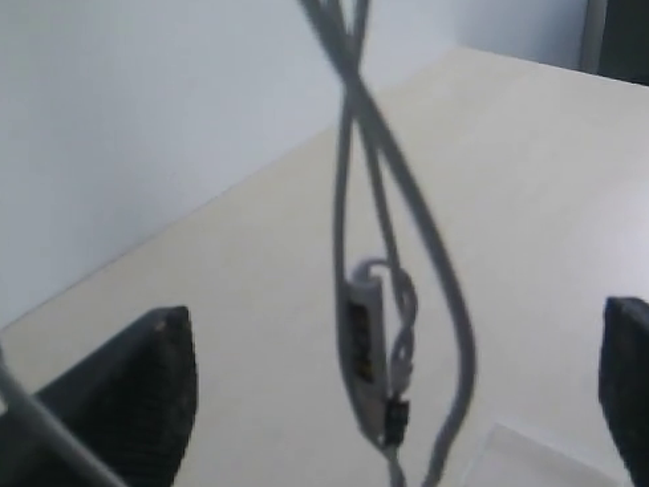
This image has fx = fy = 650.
To be level with the case @ 538,483, the gripper must still advance 23.5 cm.
Getting the TCP in line with the case @ 538,483 takes 9.8 cm to the right and 27.2 cm down.
